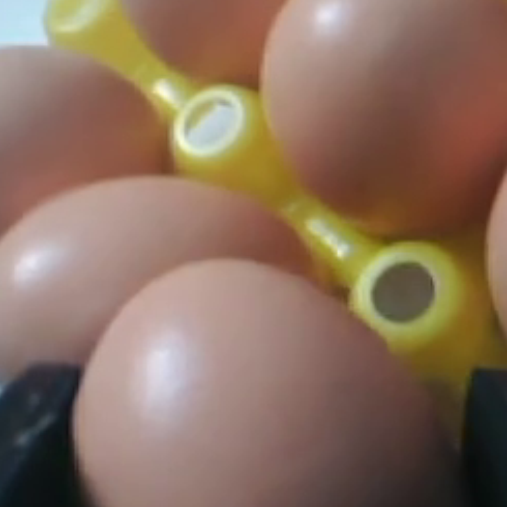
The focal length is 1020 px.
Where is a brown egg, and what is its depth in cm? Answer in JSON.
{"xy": [270, 491], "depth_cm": 9.0}
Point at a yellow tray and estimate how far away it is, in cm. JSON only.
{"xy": [406, 292], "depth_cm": 14.9}
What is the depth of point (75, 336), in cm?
13.6
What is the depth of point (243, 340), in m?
0.097
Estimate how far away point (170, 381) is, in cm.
9.6
